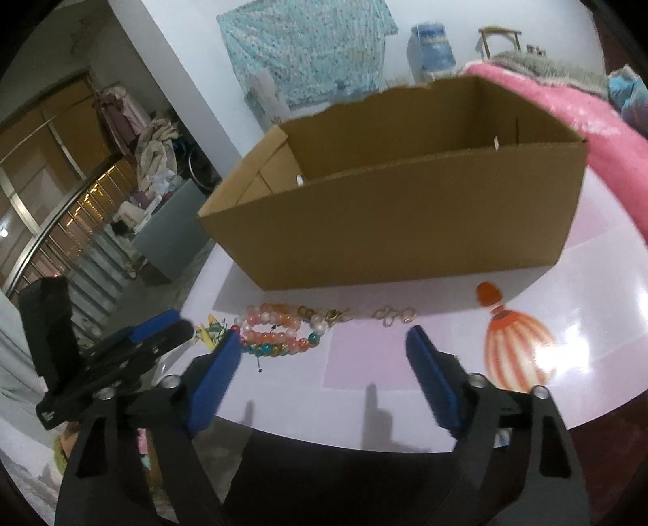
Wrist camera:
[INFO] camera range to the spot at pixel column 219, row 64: 134.0 centimeters.
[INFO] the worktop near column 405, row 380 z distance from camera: 15.2 centimeters.
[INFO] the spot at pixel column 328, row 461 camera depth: 13.5 centimeters.
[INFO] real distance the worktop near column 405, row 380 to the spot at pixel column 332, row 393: 5.5 centimeters.
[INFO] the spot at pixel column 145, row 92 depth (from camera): 148.9 centimeters.
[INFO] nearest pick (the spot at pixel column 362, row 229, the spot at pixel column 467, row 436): The spot at pixel column 467, row 436.
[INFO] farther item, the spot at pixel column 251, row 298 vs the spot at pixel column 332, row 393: The spot at pixel column 251, row 298.
